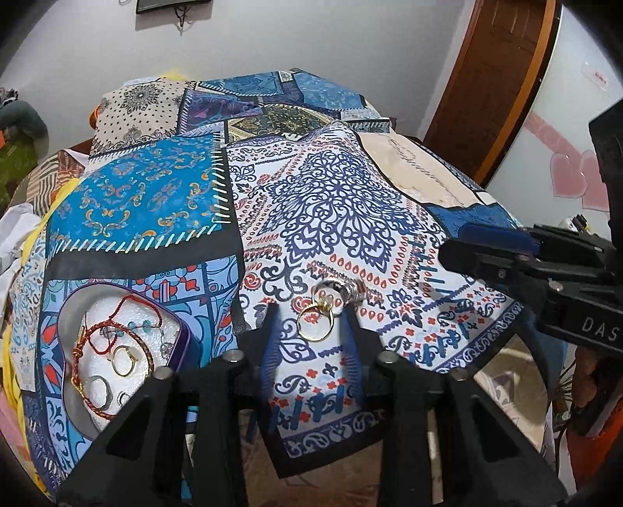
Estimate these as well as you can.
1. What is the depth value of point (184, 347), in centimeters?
10.6 centimeters
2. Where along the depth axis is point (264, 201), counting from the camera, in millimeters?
209 millimeters
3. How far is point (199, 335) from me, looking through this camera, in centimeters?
13.6 centimeters
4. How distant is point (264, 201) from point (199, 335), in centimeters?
12.7 centimeters
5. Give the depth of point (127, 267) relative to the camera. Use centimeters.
15.5 centimeters
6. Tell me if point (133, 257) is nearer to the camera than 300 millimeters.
Yes
